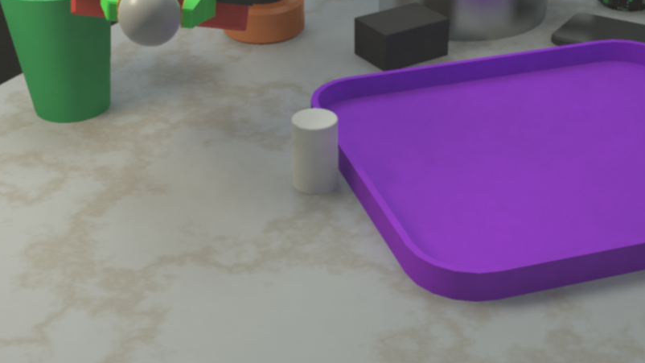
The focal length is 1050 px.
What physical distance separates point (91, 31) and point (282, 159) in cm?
18.1

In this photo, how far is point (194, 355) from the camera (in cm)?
59.1

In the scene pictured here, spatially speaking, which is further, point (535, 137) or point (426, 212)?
point (535, 137)

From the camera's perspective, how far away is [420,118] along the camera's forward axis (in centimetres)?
83.3

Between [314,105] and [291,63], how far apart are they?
13.1cm

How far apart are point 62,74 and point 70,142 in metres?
0.053

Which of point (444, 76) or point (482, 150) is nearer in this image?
point (482, 150)

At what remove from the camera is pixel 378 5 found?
3.470 ft

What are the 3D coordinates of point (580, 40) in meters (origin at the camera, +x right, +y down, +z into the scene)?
(0.234, -0.128, 0.949)

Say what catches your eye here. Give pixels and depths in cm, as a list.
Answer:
- tray [515, 166]: 76.5 cm
- box [401, 36]: 90.7 cm
- ball [149, 14]: 64.4 cm
- cylinder [314, 150]: 72.2 cm

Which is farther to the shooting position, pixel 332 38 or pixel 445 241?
pixel 332 38

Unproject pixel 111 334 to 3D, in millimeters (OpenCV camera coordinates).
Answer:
(-123, 89, 609)

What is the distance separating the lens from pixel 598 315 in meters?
0.617

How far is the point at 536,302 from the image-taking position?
0.629m

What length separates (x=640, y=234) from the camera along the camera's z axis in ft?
2.245

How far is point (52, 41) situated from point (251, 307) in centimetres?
29.7

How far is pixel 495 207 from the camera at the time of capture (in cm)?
71.6

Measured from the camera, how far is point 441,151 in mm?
785
